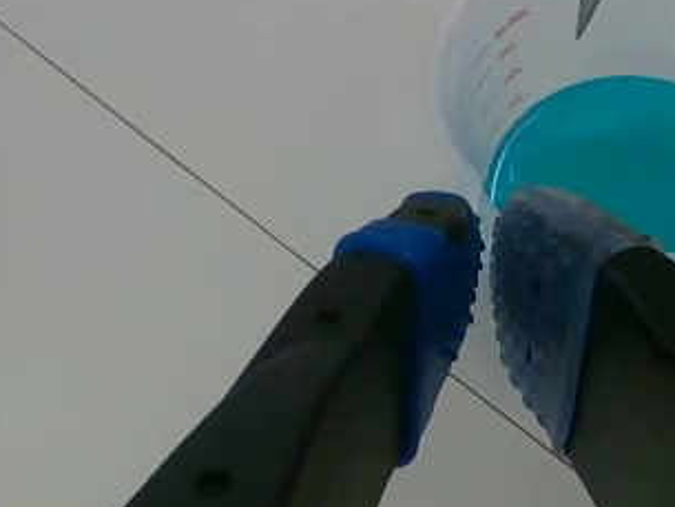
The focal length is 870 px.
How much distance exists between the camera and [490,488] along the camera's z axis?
0.24 meters

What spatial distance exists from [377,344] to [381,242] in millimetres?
19

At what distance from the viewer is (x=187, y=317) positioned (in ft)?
0.95

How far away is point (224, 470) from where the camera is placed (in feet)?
0.23

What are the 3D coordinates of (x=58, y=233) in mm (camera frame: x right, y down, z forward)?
(-97, -7, 313)

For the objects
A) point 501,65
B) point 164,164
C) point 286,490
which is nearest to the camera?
point 286,490

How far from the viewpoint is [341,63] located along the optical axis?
0.31 meters

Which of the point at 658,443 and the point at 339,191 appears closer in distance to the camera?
the point at 658,443

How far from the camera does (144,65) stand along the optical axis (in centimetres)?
33.1

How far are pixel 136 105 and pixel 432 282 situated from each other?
0.24 m

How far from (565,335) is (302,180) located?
19.5cm

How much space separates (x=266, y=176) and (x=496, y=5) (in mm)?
106

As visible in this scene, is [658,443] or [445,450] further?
[445,450]

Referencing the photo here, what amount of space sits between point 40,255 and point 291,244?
0.297 ft

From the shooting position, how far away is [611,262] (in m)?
0.10

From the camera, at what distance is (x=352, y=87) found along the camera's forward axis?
0.30 m

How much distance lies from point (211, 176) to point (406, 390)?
0.678 feet

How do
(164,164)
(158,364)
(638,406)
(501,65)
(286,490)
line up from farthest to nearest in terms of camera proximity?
(164,164) > (158,364) > (501,65) > (638,406) > (286,490)

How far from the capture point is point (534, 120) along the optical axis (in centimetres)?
25.3

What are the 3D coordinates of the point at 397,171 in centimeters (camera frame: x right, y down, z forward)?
(2.0, -2.7, 28.9)

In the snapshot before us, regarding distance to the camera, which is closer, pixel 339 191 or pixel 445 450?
pixel 445 450

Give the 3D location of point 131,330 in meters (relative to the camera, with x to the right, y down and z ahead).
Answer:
(-0.067, 0.025, 0.291)

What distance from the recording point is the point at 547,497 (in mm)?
239
